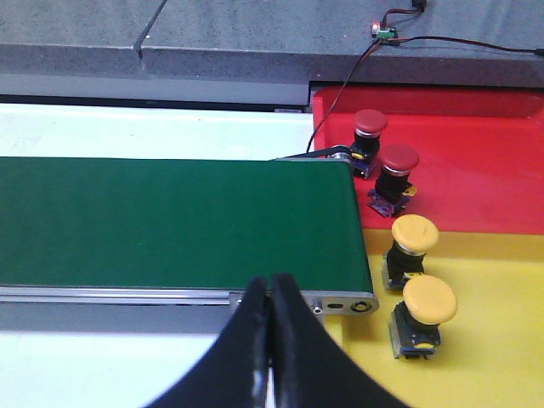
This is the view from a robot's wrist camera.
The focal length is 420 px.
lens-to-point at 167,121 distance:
58.6cm
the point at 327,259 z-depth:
33.8cm
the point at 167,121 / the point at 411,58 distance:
33.2cm
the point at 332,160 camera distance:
42.1cm
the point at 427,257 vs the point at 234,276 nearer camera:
the point at 234,276
